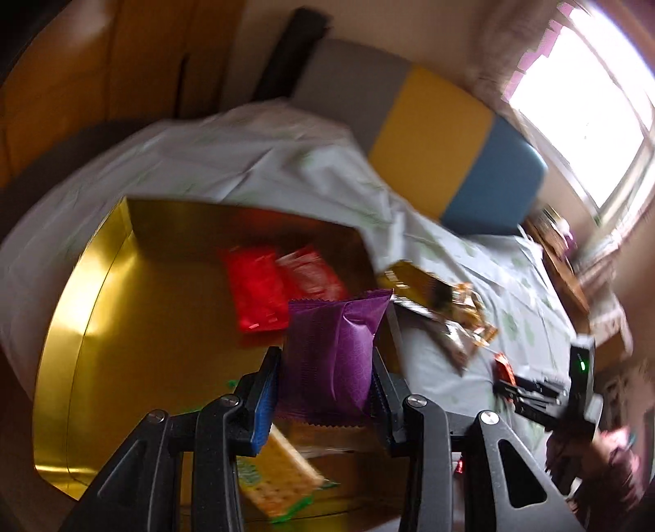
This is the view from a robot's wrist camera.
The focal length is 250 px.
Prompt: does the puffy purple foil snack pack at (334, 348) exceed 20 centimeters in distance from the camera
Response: No.

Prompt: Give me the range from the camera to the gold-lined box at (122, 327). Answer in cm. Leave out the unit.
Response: 16.9

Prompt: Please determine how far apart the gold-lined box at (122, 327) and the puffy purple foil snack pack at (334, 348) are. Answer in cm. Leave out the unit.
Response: 19.8

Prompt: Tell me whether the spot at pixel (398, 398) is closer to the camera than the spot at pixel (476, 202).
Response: Yes.

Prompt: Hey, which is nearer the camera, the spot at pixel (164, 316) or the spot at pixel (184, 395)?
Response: spot at pixel (184, 395)

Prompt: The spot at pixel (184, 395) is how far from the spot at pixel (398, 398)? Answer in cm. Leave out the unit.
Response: 16.3

